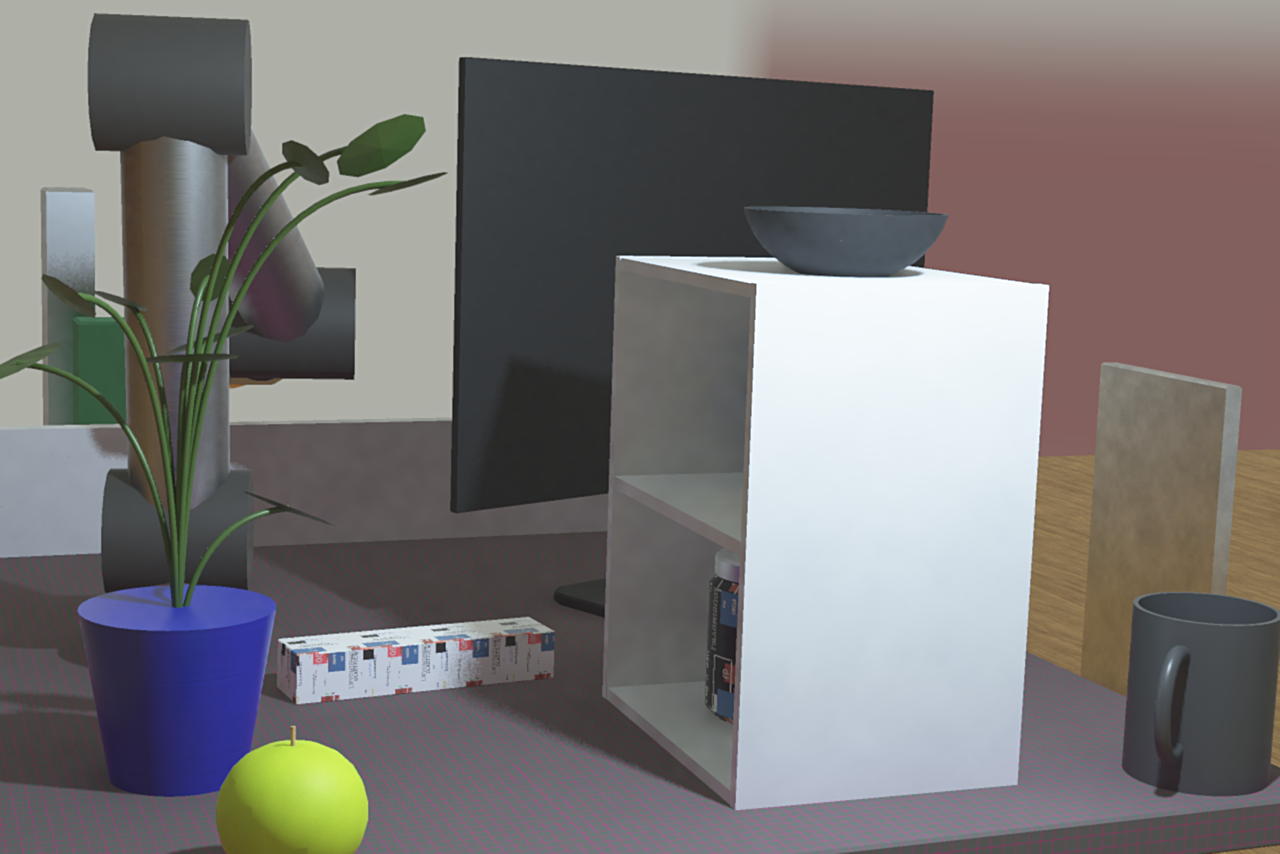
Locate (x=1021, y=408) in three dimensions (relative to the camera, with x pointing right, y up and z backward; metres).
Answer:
(0.229, 0.011, -1.165)

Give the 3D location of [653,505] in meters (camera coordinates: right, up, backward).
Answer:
(0.009, -0.051, -1.264)

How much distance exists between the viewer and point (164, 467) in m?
1.132

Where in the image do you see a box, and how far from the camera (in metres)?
[413,659], 1.356 metres

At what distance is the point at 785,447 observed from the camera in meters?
1.116

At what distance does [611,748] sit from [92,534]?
719 mm

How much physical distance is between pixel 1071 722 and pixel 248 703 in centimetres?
56.5

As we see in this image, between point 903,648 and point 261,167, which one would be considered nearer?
point 903,648

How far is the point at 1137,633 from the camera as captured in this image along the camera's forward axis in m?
1.218

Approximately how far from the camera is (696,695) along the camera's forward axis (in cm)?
134.6

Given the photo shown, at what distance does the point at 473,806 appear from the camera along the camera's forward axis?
44.53 inches

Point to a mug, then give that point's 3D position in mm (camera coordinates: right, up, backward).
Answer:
[1201, 693], at (343, -163, -1186)

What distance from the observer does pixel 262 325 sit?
1.537m

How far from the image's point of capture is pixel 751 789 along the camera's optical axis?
1.141 metres

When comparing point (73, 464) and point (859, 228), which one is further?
point (73, 464)

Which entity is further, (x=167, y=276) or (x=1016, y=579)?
(x=167, y=276)

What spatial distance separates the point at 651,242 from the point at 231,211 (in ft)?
1.135

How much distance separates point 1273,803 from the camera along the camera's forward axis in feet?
3.901

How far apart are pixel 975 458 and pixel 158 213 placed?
1.868 feet
